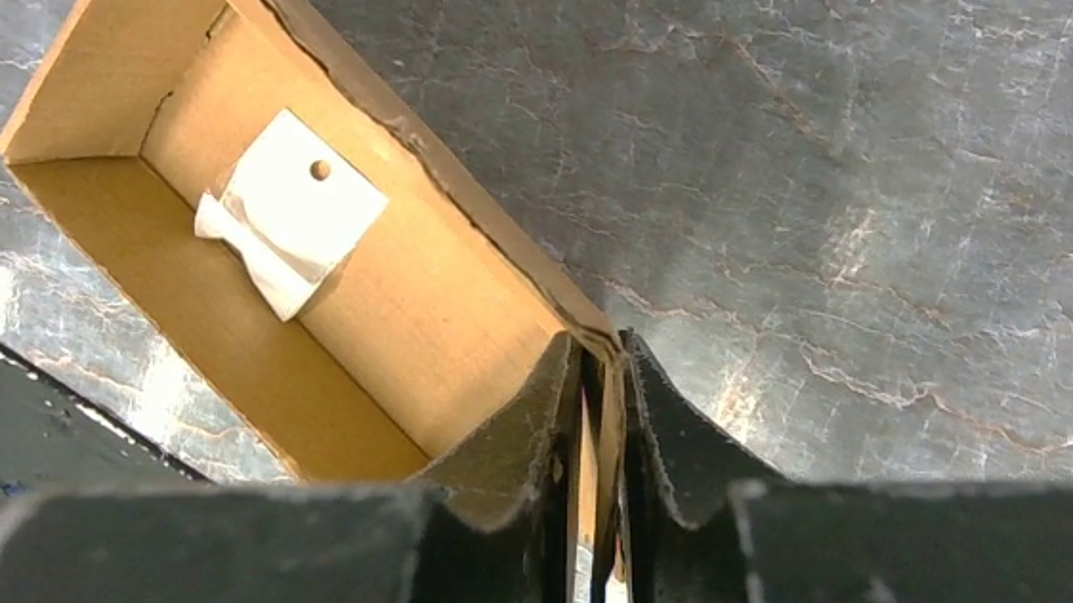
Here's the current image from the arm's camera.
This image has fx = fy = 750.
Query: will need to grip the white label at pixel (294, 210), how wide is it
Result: 51 millimetres.
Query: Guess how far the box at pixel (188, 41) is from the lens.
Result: 259 millimetres.
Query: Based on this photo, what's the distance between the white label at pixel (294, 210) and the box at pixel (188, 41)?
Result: 69 millimetres.
